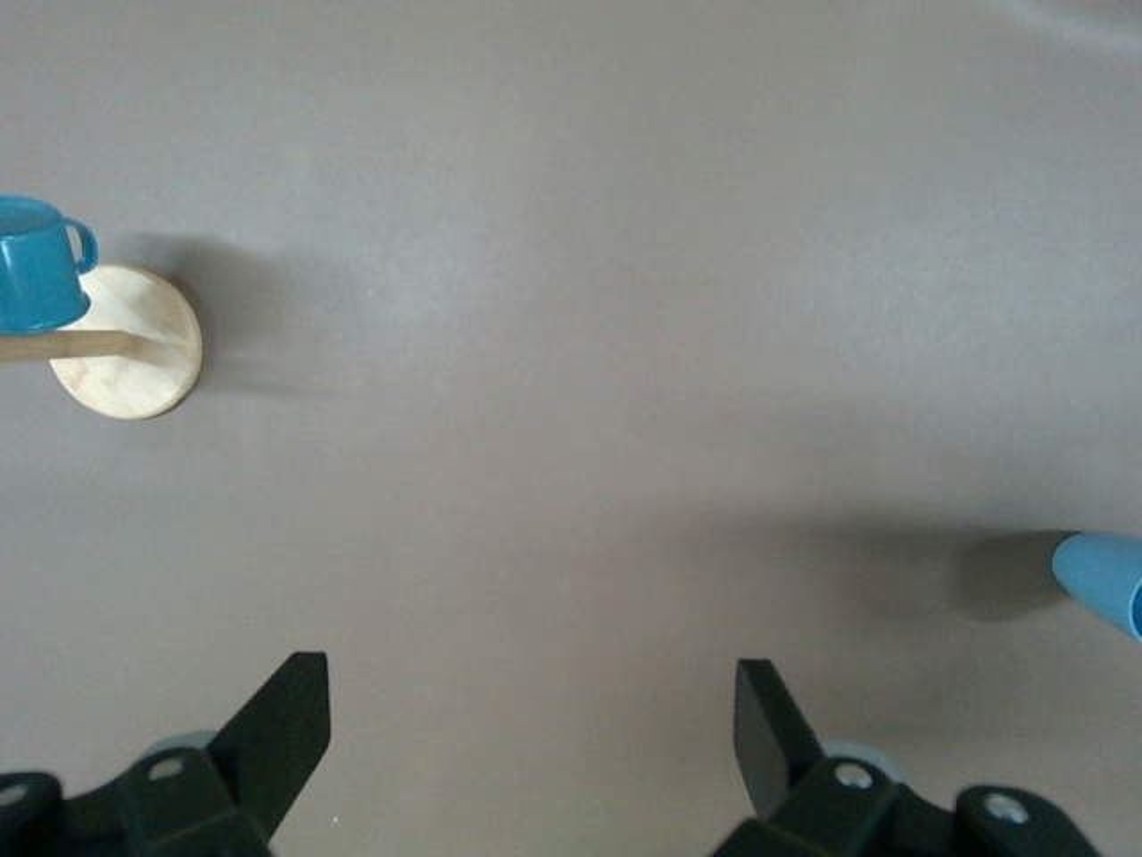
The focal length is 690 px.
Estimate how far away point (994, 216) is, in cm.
57.0
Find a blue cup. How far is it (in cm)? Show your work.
Location: (41, 295)
Endpoints: (49, 206), (49, 329)
Span in the image = 329 - 206 = 123 px
Real span ≈ 8.1 cm
Depth = focal length * real span / span in the image = 690 * 8.1 / 123 = 45.4 cm
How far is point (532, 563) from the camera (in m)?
0.620
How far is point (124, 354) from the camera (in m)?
0.580
